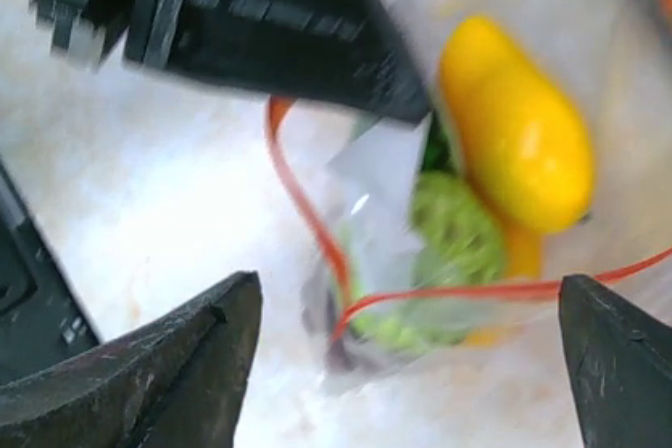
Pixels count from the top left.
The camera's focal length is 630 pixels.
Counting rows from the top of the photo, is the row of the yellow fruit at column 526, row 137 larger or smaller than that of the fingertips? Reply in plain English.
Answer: The row number is smaller for the yellow fruit at column 526, row 137.
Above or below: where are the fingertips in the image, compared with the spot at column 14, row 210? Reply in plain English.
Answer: The fingertips appear below the spot at column 14, row 210 in the image.
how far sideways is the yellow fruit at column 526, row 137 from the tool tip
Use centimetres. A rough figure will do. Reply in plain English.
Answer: That's 5 cm right.
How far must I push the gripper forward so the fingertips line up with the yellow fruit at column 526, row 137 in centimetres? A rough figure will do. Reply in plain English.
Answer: Around 13 cm to go.
